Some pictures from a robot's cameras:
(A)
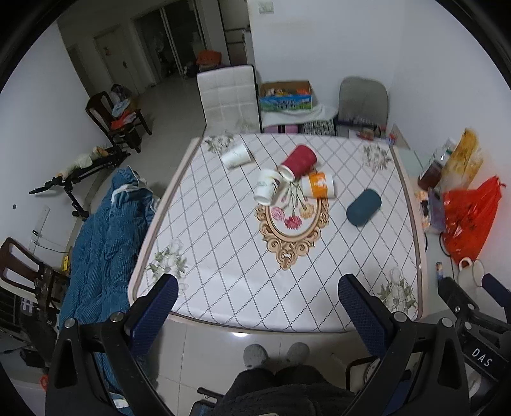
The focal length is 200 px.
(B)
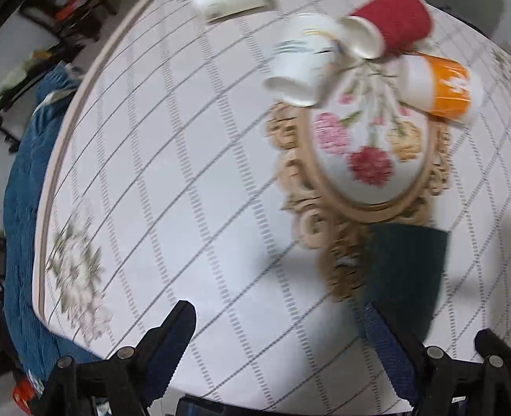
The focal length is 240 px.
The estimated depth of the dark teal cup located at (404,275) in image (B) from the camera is 14 centimeters.
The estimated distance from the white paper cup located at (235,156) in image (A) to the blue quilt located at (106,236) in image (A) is 97 centimeters.
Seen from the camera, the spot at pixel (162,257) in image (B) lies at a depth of 23 centimeters.
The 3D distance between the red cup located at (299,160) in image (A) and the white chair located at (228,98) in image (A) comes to 97 centimeters.
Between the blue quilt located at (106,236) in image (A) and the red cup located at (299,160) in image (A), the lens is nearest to the red cup.
